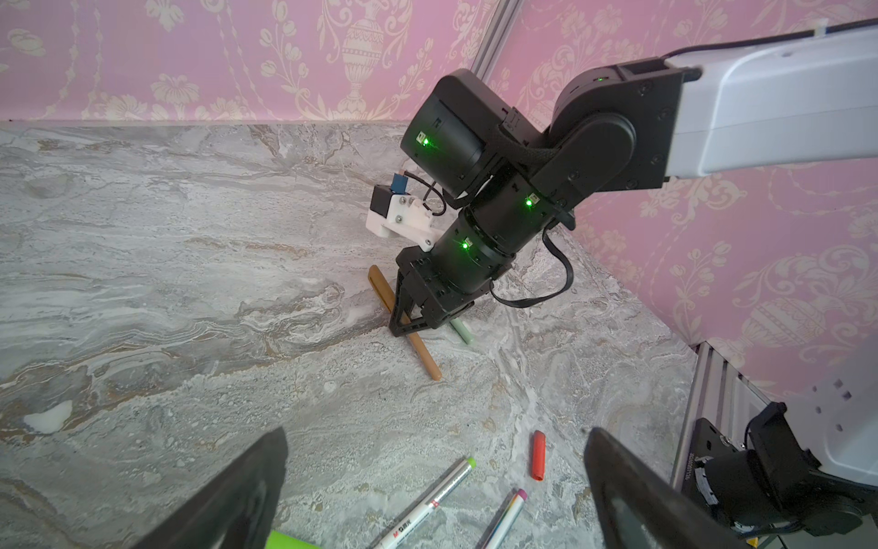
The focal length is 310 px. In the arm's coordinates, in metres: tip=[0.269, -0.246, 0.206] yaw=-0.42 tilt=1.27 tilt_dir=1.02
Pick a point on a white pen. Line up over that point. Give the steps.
White pen: pixel (425, 508)
Spot straight below the gripper: (331, 529)
Error right in the picture ≈ 0.070 m
Error up in the picture ≈ 0.015 m
Picture right, in the arm's axes = (cos(yaw), sin(yaw)) = (cos(-0.42), sin(-0.42)) = (0.913, -0.408)
Picture up, in the arm's axes = (-sin(yaw), cos(yaw)) = (0.408, 0.913)
Move = error right · picture right + error up · picture up = 0.070 · (0.913, -0.408) + 0.015 · (0.408, 0.913) = (0.070, -0.015) m
Goal = tip + move = (0.269, -0.246) + (0.070, -0.015) = (0.339, -0.261) m
Distance to move = √(0.070² + (-0.015)²) = 0.072 m
Lined up to begin with (within 0.02 m)? 0.072 ≥ 0.02, so no
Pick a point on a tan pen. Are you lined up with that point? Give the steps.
Tan pen: pixel (376, 279)
Spot straight below the gripper: (331, 529)
Error right in the picture ≈ 0.001 m
Error up in the picture ≈ 0.219 m
Picture right, in the arm's axes = (cos(yaw), sin(yaw)) = (cos(-0.42), sin(-0.42)) = (0.913, -0.408)
Picture up, in the arm's axes = (-sin(yaw), cos(yaw)) = (0.408, 0.913)
Move = error right · picture right + error up · picture up = 0.001 · (0.913, -0.408) + 0.219 · (0.408, 0.913) = (0.090, 0.200) m
Goal = tip + move = (0.269, -0.246) + (0.090, 0.200) = (0.359, -0.046) m
Distance to move = √(0.090² + 0.200²) = 0.219 m
Lined up (within 0.02 m)? 0.219 ≥ 0.02, so no
